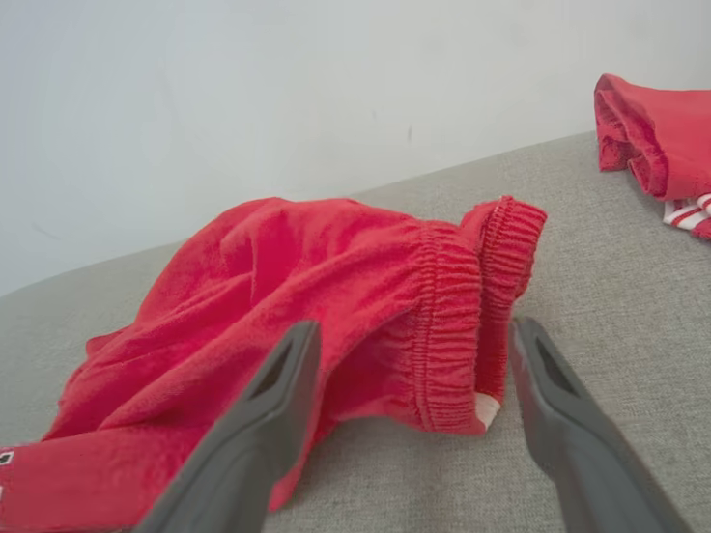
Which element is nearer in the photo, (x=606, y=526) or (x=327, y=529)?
(x=606, y=526)

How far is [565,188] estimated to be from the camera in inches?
11.67

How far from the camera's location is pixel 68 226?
2.509 feet

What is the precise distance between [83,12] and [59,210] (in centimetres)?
27.9

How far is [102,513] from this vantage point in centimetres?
18.4

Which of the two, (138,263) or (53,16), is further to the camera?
(53,16)

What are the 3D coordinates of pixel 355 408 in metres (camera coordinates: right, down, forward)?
(0.000, 0.050, 0.167)

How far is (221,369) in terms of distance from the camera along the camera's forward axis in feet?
0.602

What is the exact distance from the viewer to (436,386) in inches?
5.93

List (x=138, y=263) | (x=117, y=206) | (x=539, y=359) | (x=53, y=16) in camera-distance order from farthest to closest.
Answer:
(x=117, y=206)
(x=53, y=16)
(x=138, y=263)
(x=539, y=359)

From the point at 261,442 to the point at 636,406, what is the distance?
0.453ft

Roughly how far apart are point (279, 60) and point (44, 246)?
48.0 centimetres

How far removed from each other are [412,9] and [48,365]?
0.468 meters

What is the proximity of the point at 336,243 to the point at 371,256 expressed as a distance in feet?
0.089

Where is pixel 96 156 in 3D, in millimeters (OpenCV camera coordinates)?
(-337, -142, 701)

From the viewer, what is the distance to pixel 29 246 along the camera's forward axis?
2.621ft

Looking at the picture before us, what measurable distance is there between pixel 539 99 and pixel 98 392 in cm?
51.1

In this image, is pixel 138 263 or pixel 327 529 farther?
pixel 138 263

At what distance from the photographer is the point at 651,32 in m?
0.478

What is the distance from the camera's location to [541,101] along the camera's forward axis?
21.12 inches

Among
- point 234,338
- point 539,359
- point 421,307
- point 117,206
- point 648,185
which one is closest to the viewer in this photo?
point 539,359

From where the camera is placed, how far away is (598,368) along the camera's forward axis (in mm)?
172

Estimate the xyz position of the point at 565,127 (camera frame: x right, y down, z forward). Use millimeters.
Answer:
(243, -163, 541)
